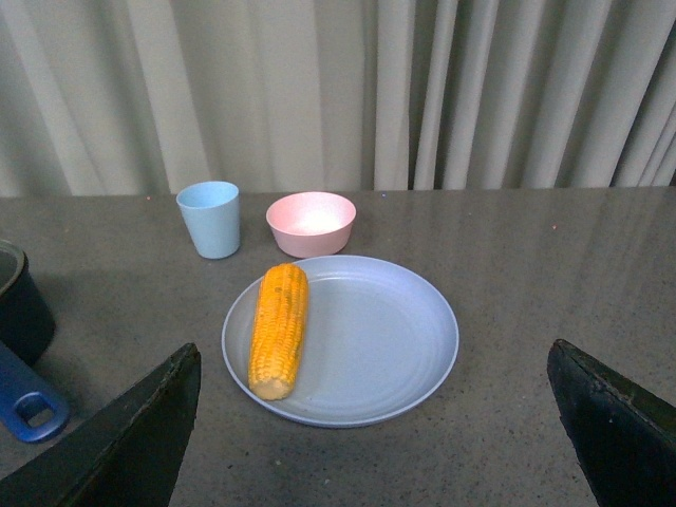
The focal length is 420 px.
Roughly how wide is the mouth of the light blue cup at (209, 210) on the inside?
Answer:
7.2 centimeters
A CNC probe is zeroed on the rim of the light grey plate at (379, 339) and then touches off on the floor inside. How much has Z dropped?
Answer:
2.3 centimeters
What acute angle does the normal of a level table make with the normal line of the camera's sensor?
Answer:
57 degrees
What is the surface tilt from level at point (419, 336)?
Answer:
15 degrees
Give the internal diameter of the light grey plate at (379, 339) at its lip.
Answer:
21.3 centimeters
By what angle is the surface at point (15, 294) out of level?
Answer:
85 degrees
